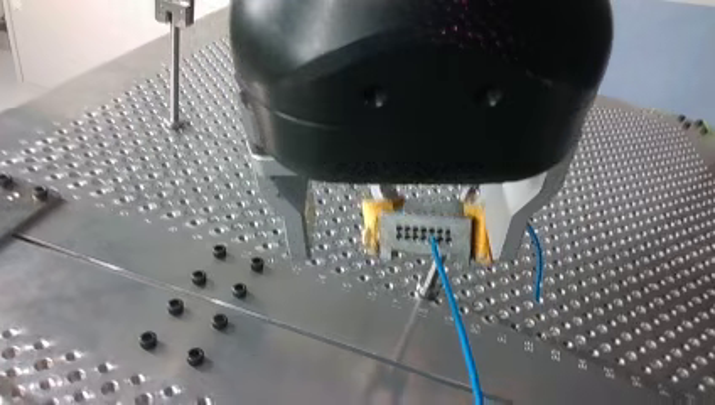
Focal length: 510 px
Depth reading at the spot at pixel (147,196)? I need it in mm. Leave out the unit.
419

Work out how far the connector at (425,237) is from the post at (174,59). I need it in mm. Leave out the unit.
340

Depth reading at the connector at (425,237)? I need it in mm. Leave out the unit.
248

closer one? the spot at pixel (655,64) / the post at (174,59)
post at (174,59)

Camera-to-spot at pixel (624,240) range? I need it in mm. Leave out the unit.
520

